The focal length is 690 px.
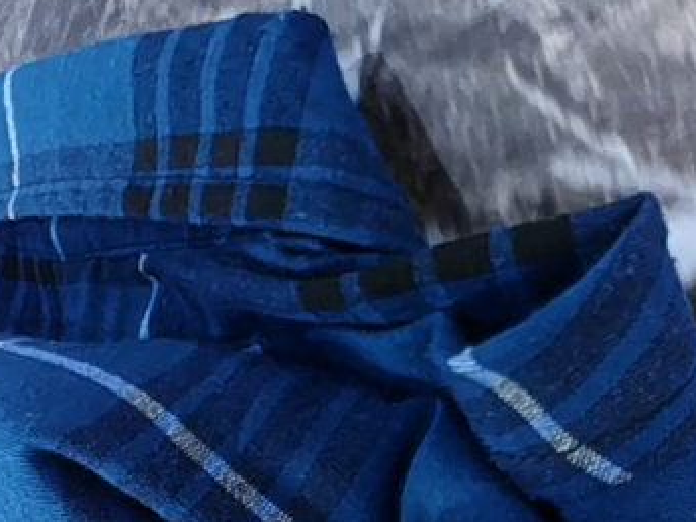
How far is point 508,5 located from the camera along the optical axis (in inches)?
4.14

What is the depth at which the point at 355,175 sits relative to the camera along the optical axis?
10.1cm

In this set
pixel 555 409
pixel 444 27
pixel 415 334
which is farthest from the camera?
pixel 444 27

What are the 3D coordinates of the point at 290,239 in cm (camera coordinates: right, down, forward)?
(-0.9, -0.3, 10.3)

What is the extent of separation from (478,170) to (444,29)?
1.02 inches

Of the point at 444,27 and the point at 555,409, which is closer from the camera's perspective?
the point at 555,409

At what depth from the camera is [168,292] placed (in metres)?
0.117

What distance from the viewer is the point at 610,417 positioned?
0.070 meters

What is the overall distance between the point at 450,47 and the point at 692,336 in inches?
2.49

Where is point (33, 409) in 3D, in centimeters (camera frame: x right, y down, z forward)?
(-4.8, 2.3, 9.6)

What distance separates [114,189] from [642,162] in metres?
0.088

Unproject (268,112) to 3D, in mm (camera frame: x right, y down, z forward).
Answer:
(-13, -23, 105)

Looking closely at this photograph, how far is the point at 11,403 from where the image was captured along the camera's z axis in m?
0.098

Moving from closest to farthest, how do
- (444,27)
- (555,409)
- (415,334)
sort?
1. (555,409)
2. (415,334)
3. (444,27)

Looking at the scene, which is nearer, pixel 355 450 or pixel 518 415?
pixel 518 415

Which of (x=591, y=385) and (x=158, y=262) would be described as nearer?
(x=591, y=385)

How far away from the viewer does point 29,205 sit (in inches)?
5.31

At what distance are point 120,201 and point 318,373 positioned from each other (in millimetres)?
48

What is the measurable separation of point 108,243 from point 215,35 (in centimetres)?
4.4

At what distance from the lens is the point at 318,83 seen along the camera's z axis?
105mm

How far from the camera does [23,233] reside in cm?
14.3

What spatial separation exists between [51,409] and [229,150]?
48 mm

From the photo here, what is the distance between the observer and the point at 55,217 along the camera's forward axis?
130mm
